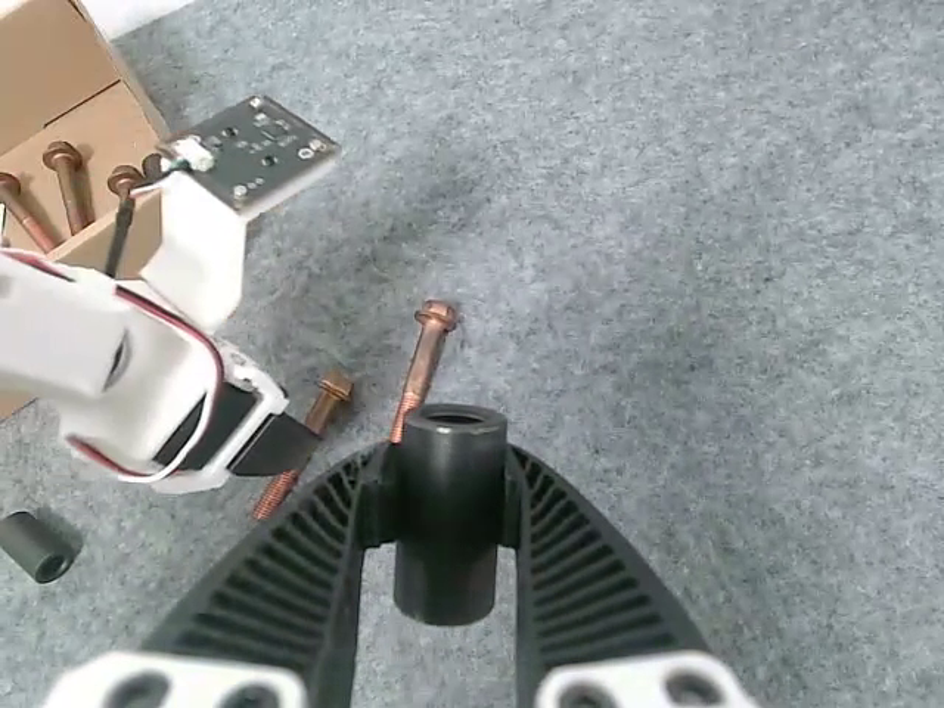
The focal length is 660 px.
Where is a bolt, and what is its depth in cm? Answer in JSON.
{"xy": [437, 317], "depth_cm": 31.3}
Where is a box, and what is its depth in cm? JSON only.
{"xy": [67, 87], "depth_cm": 41.6}
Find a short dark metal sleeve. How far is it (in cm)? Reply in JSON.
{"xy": [40, 552], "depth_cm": 30.1}
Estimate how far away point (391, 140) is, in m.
0.377
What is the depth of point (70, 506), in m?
0.324
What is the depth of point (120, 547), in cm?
31.2
